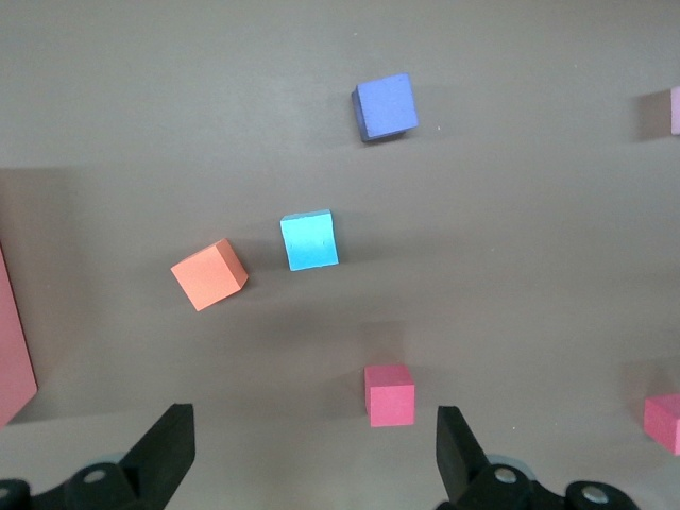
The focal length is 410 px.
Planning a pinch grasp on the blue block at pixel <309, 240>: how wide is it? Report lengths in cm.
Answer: Something like 5.9 centimetres.
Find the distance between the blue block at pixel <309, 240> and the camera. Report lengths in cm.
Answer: 48.1 centimetres, roughly.
